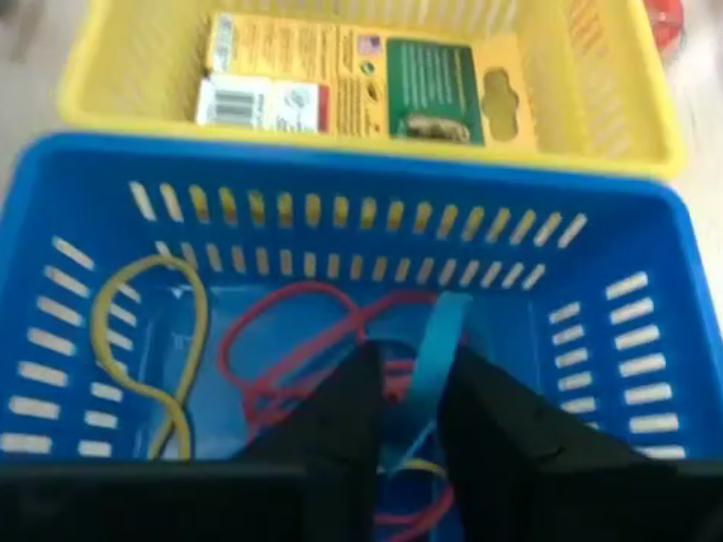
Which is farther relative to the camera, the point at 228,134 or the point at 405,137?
the point at 405,137

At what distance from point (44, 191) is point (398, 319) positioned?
0.100 m

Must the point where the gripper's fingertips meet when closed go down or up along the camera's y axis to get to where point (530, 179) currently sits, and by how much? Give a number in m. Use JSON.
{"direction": "up", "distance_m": 0.042}

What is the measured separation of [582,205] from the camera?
121 mm

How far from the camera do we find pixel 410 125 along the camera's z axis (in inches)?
6.81

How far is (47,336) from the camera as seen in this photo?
4.12 inches

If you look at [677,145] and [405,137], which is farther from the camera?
[405,137]

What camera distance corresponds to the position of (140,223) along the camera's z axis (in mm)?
127

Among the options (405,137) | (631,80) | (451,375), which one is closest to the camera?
(451,375)

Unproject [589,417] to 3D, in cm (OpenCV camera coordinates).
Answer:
(6.3, 4.1, 13.4)

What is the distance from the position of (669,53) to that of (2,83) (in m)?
0.279

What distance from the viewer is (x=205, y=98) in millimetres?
166

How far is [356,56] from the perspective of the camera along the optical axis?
0.183 metres

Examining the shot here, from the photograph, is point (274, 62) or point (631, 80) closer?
point (631, 80)

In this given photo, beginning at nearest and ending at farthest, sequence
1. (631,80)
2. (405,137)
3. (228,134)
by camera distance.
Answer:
1. (228,134)
2. (631,80)
3. (405,137)

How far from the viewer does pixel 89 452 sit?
11.9 cm

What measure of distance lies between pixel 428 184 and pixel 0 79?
0.547 feet

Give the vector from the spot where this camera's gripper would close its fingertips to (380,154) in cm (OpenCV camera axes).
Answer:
(-0.7, -4.7, 0.3)

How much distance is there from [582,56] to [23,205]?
0.164 m

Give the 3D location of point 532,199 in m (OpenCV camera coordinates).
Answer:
(0.042, -0.018, 0.120)

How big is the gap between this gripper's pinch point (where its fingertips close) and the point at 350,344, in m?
0.044

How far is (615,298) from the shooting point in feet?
0.425

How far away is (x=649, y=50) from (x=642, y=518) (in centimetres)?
14.2

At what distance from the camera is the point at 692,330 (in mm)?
107

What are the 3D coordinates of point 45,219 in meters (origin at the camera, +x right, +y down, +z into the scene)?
(-0.067, -0.011, 0.103)

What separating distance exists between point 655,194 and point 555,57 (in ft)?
0.263

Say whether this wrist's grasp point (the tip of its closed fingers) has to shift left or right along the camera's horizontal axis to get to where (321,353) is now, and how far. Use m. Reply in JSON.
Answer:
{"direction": "left", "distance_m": 0.024}
